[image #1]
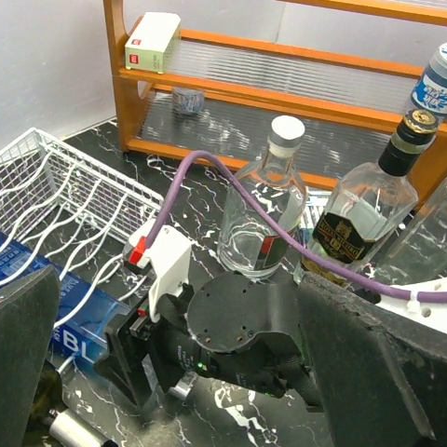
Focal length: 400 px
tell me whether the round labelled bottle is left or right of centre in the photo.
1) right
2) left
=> 1) right
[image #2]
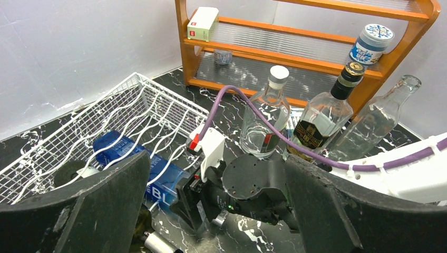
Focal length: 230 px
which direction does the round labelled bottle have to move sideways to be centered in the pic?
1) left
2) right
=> 1) left
